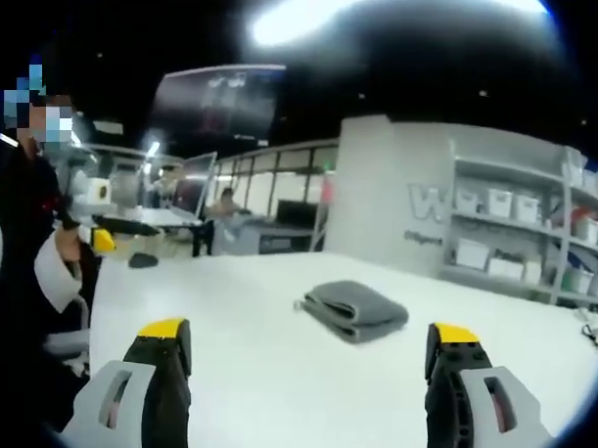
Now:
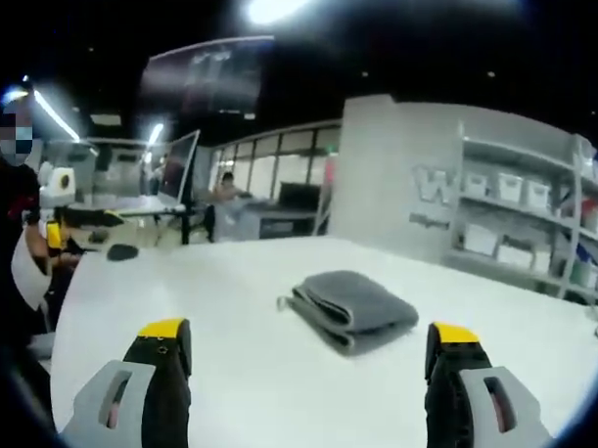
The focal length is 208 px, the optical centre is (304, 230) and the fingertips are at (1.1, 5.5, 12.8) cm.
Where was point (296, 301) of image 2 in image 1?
[308, 304]
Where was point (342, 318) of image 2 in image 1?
[348, 313]
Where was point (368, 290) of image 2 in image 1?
[369, 295]
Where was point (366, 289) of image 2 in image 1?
[367, 294]
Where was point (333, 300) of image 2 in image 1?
[341, 300]
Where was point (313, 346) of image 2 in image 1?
[323, 341]
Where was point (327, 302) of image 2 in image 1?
[336, 303]
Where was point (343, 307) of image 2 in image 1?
[349, 305]
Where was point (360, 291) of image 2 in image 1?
[362, 295]
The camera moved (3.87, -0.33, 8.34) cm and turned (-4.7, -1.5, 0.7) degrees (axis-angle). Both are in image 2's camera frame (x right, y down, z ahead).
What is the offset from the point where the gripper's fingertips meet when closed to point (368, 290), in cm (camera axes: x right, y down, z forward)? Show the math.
Match in image 1: (369, 295)
Lens distortion: too large to triangulate
Depth ≈ 35.0 cm
Right of the camera ≈ 11.5 cm
Down from the camera ≈ 10.7 cm
From the fingertips = (right, down, depth) − fingertips = (11.5, 10.7, 35.0) − (1.1, 5.5, 12.8) = (10.4, 5.2, 22.2) cm
Between the fingers? no
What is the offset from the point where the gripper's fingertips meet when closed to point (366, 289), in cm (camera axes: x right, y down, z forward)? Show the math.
Match in image 1: (367, 294)
Lens distortion: too large to triangulate
Depth ≈ 35.6 cm
Right of the camera ≈ 11.3 cm
Down from the camera ≈ 10.7 cm
From the fingertips = (right, down, depth) − fingertips = (11.3, 10.7, 35.6) − (1.1, 5.5, 12.8) = (10.2, 5.2, 22.8) cm
Between the fingers? no
